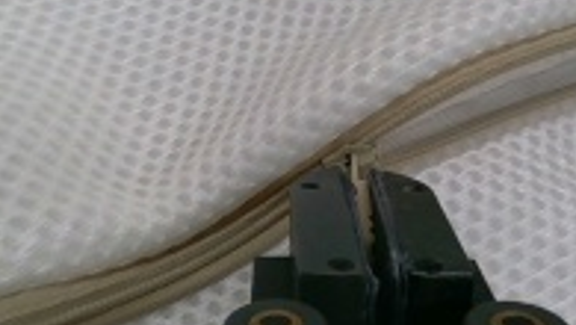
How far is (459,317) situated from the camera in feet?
0.245

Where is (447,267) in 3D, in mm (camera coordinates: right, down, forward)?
(19, 13, 75)

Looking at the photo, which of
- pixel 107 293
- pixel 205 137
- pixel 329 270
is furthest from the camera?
pixel 205 137

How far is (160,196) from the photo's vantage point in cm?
10.9

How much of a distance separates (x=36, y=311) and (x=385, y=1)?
0.106 metres

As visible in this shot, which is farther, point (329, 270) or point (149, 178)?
point (149, 178)

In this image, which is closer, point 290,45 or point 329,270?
point 329,270

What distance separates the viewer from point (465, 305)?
7.5 centimetres

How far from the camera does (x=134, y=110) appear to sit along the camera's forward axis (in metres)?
0.129

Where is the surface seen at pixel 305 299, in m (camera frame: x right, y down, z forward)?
(0.002, 0.017, 0.077)

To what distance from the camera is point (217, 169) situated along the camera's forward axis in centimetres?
11.1

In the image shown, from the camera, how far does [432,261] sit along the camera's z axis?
0.251 feet

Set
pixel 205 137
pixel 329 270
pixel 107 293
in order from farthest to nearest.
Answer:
pixel 205 137 → pixel 107 293 → pixel 329 270

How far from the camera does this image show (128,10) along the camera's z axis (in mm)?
147

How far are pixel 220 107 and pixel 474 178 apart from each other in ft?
0.173

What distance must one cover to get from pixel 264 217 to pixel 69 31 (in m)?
0.063

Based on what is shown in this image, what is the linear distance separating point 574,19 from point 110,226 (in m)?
0.103

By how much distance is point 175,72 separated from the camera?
139 millimetres

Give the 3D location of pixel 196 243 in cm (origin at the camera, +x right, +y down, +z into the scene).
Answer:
(-1.5, 1.4, 10.6)

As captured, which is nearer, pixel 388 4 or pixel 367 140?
pixel 367 140

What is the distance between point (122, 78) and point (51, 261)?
5.0cm

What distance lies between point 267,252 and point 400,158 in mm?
32

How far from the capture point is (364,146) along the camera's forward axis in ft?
0.374
